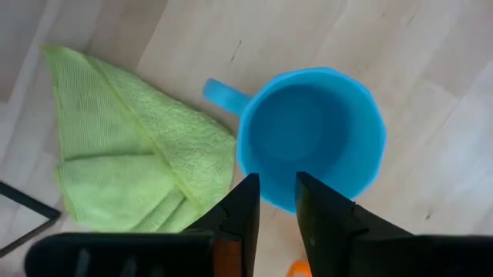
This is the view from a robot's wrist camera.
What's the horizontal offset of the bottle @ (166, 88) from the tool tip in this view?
I can't see the bottle here.
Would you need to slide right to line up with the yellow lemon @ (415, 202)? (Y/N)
No yellow lemon in view, so I can't say.
